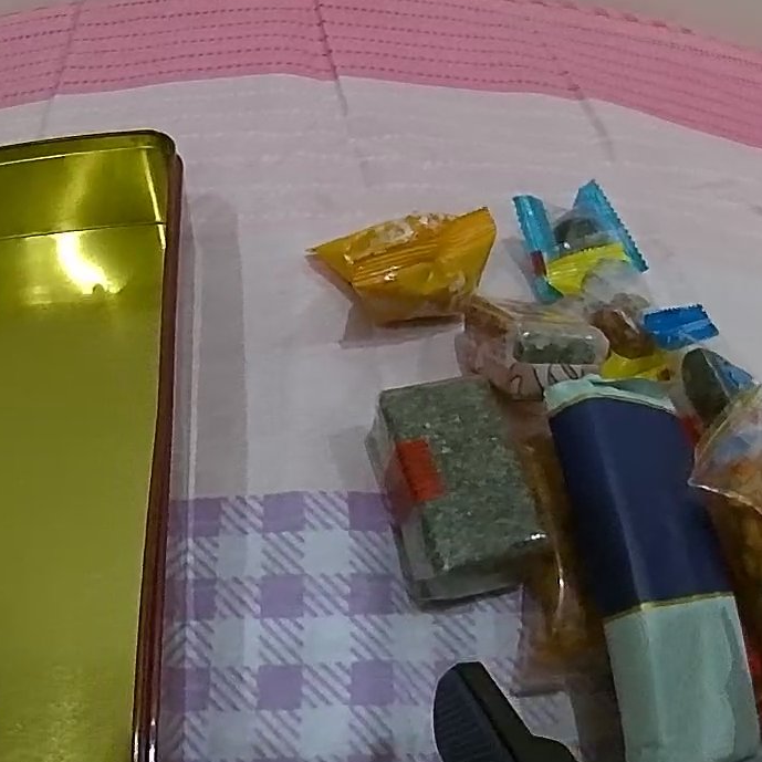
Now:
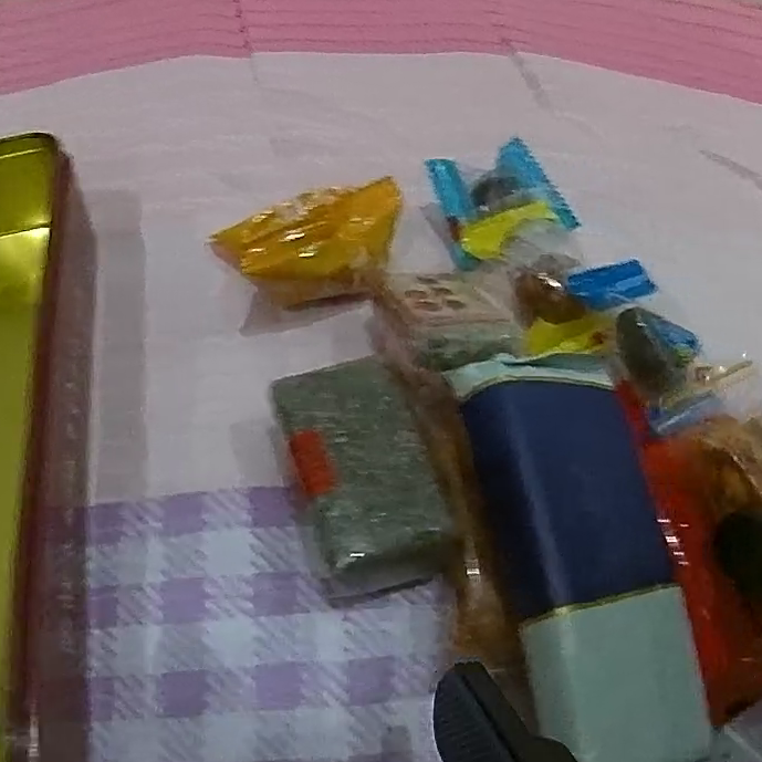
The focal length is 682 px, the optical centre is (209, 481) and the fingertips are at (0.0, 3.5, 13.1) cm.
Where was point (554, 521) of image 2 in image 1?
[636, 529]
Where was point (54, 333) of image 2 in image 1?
[175, 326]
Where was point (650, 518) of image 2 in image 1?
[712, 535]
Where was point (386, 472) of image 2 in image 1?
[486, 484]
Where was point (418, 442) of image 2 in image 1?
[513, 458]
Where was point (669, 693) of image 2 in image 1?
[726, 697]
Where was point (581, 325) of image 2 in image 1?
[651, 361]
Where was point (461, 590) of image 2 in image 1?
[548, 599]
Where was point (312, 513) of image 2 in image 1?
[417, 518]
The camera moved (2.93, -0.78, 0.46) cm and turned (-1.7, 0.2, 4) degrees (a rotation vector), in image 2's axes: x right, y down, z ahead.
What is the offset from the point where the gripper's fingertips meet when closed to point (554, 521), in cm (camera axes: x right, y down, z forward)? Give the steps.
In image 1: (636, 529)
Lens distortion: too large to triangulate
Depth ~ 14.8 cm
Right of the camera ~ 8.3 cm
Down from the camera ~ 0.9 cm
Offset = (right, down, depth) - fingertips = (8.3, 0.9, 14.8) - (0.0, 3.5, 13.1) = (8.3, -2.6, 1.7) cm
Between the fingers? no
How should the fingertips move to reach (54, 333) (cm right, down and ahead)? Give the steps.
In image 1: (175, 326)
Lens distortion: small
Without the rotation = (175, 326) rotated by (1.7, -0.2, -4) degrees = (161, 307)
Shift in x = 161 - 54 = 107 px
Pixels from centre = 161 - 209 = -48 px
Depth = (focal length * move right - pixels from centre * move ahead) / shift = (682 * 2.93 - (-48) * 0.46) / 107 = (1998.26 - (-22.08)) / 107 = 2020.34 / 107 = 18.9 cm
Right of the camera ~ -4.4 cm
Down from the camera ~ -4.3 cm
Offset = (right, down, depth) - fingertips = (-4.4, -4.3, 18.9) - (0.0, 3.5, 13.1) = (-4.4, -7.8, 5.8) cm
Between the fingers? no
